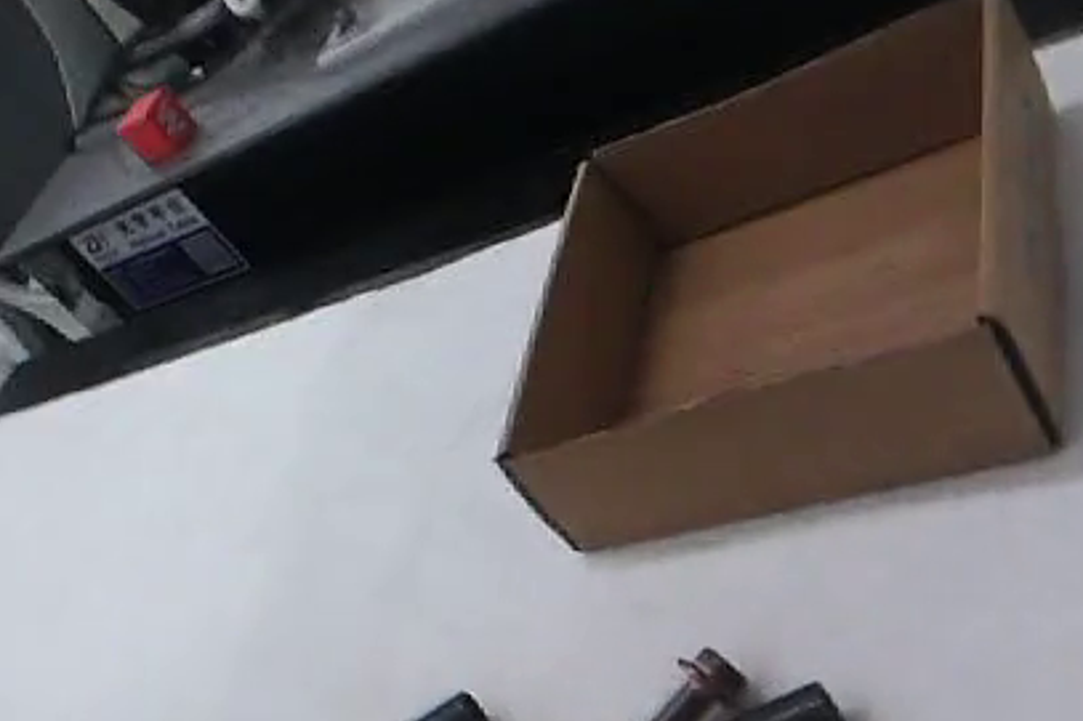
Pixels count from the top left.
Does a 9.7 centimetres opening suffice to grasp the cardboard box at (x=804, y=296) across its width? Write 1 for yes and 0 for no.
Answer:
0
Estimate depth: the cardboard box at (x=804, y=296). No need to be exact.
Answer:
Roughly 45 centimetres
